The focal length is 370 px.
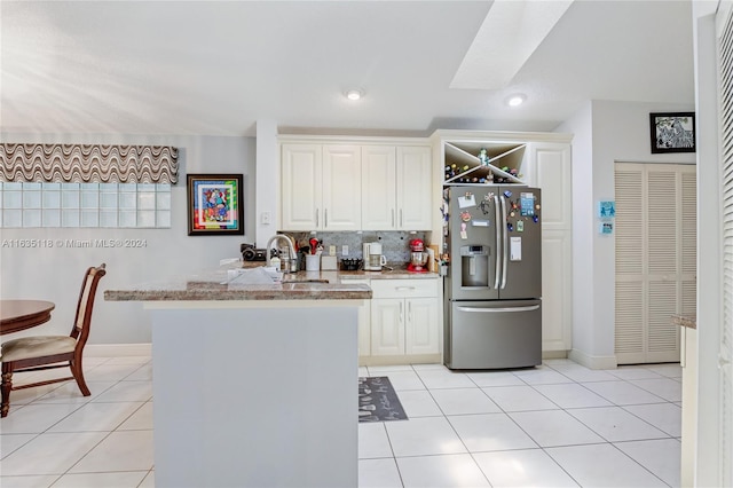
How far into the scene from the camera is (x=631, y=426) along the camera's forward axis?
7.94 feet

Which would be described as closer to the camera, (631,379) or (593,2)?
(593,2)

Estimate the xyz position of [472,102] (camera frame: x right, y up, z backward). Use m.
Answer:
(1.02, 1.36, -3.56)

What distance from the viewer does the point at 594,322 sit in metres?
3.54

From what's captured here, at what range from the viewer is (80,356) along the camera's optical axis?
115 inches

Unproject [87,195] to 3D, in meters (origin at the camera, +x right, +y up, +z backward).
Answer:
(-2.96, 0.52, -3.93)

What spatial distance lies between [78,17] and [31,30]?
0.38 metres

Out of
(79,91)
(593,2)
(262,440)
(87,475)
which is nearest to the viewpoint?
(262,440)

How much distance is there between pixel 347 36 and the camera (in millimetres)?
2707

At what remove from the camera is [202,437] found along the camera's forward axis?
1523mm

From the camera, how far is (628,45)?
9.66 feet

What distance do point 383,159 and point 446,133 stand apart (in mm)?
686

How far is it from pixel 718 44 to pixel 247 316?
1.72 m

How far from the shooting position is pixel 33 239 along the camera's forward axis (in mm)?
3871

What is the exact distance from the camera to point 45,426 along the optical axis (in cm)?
242

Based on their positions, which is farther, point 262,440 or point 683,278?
point 683,278

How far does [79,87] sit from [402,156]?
9.69 feet

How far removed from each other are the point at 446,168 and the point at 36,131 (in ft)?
14.1

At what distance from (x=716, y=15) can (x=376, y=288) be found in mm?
3019

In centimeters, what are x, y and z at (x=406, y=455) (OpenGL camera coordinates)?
(22, -119, -209)

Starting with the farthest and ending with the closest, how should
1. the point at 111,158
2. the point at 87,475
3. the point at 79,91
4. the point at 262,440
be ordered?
the point at 111,158 → the point at 79,91 → the point at 87,475 → the point at 262,440

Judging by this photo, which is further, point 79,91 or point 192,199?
point 192,199

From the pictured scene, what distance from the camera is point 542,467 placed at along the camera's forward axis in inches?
77.4
